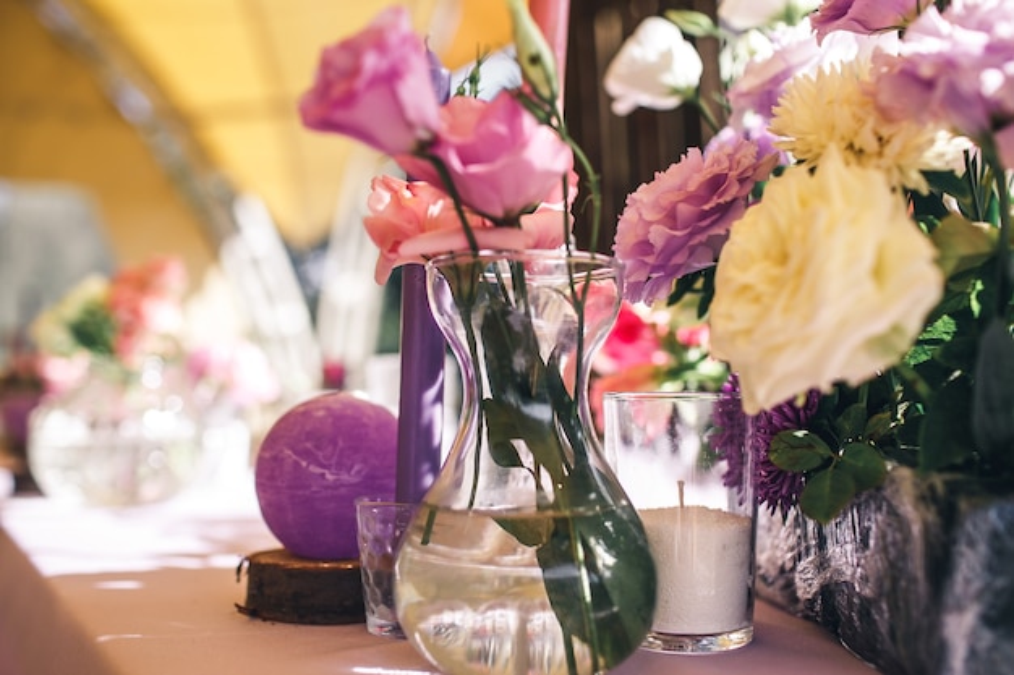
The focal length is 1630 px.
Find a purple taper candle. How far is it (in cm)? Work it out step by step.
Pixel: (418, 369)
Opposite edges: (415, 502), (431, 52)
Apparent size = √((431 − 415)² + (502 − 52)²) = 450 px
Physical size ≈ 22.5 cm
Depth = focal length × physical size / apparent size = 1630 × 22.5 / 450 = 81.5 cm
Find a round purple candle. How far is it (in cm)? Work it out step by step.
Pixel: (324, 471)
Opposite edges: (289, 551), (358, 399)
Apparent size = √((358 − 289)² + (551 − 399)²) = 167 px
Physical size ≈ 8.6 cm
Depth = focal length × physical size / apparent size = 1630 × 8.6 / 167 = 83.9 cm
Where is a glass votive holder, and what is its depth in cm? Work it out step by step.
Pixel: (689, 512)
Opposite edges: (666, 392), (718, 651)
Apparent size = √((718 − 666)² + (651 − 392)²) = 264 px
Physical size ≈ 11.7 cm
Depth = focal length × physical size / apparent size = 1630 × 11.7 / 264 = 72.2 cm
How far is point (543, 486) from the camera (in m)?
0.670
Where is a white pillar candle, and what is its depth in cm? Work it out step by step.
Pixel: (700, 568)
Opposite edges: (690, 507), (710, 633)
Apparent size = √((710 − 690)² + (633 − 507)²) = 128 px
Physical size ≈ 5.7 cm
Depth = focal length × physical size / apparent size = 1630 × 5.7 / 128 = 72.6 cm
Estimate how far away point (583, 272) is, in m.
0.676
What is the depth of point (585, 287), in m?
0.679
